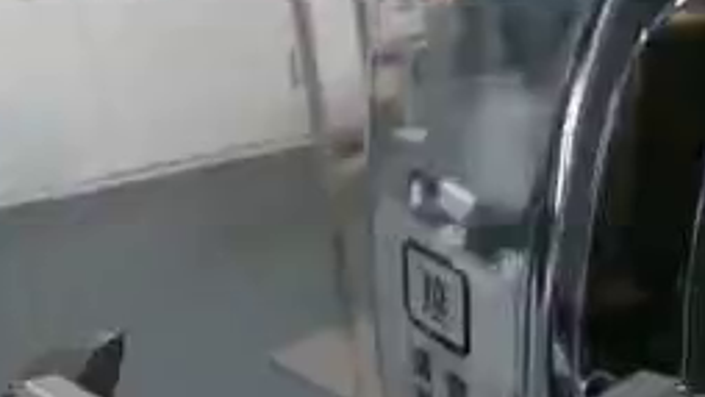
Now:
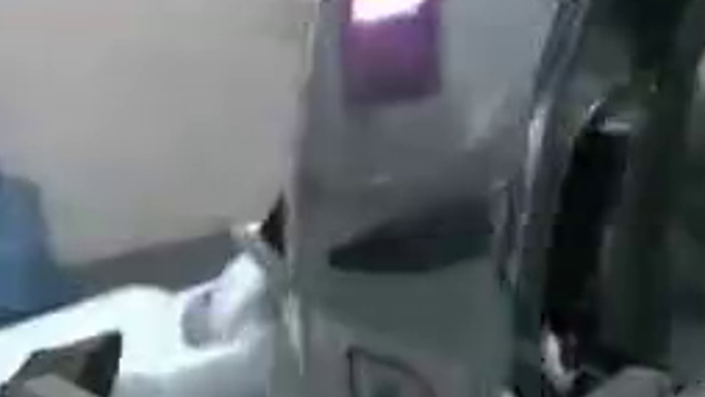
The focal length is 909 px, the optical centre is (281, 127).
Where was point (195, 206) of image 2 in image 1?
[102, 157]
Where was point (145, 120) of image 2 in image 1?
[48, 66]
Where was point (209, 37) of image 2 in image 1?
out of view
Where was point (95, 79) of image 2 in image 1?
out of view
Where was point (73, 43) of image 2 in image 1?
out of view
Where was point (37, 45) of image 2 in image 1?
out of view
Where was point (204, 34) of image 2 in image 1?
out of view
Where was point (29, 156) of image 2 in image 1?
out of view
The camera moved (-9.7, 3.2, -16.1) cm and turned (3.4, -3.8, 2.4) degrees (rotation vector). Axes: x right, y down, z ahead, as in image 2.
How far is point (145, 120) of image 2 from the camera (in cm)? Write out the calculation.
Match in image 1: (48, 66)
Lens distortion: small
With the camera's turn undone = (48, 66) rotated by (-3.4, 3.8, -2.4) degrees = (110, 129)
Disparity in x = 110 - 145 = -35 px
Pixels from centre = 110 - 281 = -171 px
Depth = (focal length * move right - pixels from centre * move ahead) / disparity = (909 * (-9.7) - (-171) * (-16.1)) / (-35) = (-8817.3 - 2753.1) / (-35) = -11570.4 / (-35) = 330.6 cm
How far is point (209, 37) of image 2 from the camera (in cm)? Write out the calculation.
Match in image 1: out of view, so can't triangulate
Depth ~ 326.7 cm
